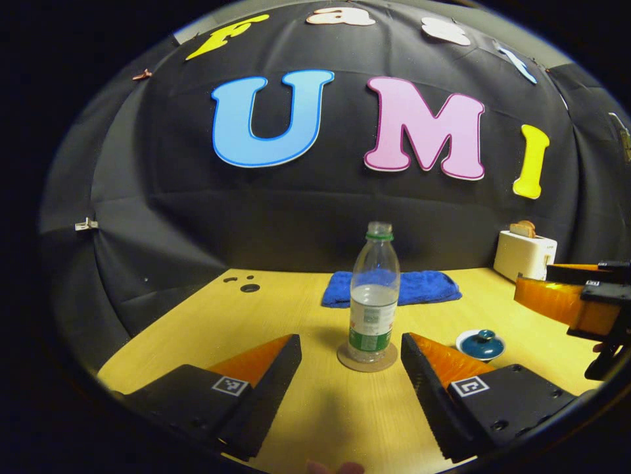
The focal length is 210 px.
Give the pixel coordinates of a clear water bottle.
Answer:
(373, 297)

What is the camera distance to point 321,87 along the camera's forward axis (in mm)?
404

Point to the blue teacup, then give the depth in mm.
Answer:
(481, 344), 189 mm

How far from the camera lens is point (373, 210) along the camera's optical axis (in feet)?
1.69

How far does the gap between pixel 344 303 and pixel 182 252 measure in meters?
0.56

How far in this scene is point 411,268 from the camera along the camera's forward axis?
572 mm

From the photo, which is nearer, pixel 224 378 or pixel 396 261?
pixel 224 378

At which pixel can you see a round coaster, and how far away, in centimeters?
[387, 359], 25.8 centimeters

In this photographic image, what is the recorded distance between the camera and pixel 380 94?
398 mm

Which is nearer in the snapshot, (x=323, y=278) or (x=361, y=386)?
(x=361, y=386)

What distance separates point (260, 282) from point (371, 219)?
0.35m

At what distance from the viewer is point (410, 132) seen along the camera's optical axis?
428 mm

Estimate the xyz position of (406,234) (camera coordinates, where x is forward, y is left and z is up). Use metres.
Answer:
(0.534, -0.241, 0.008)

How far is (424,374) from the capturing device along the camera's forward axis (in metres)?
0.08

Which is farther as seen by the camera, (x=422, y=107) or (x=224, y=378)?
(x=422, y=107)

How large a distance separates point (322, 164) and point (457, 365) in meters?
0.49

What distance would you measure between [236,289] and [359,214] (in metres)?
0.39

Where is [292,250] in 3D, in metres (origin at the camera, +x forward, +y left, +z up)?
(0.588, 0.064, -0.042)

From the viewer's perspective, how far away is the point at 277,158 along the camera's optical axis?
18.60 inches

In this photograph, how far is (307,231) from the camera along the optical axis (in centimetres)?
55.8
